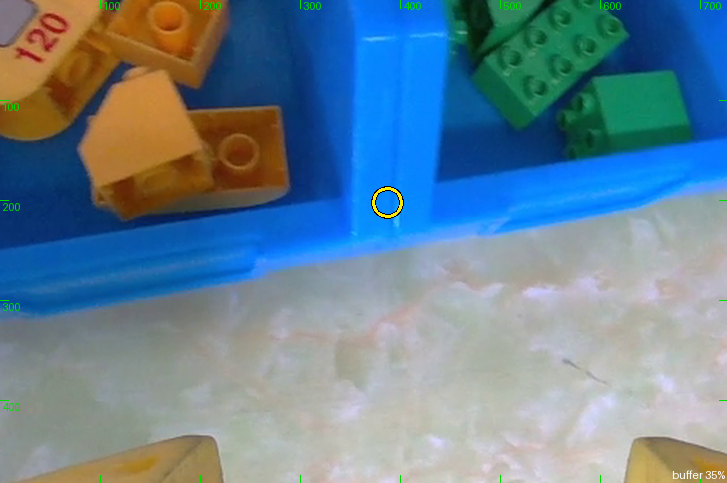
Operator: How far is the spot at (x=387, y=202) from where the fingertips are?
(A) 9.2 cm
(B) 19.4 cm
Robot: (A)
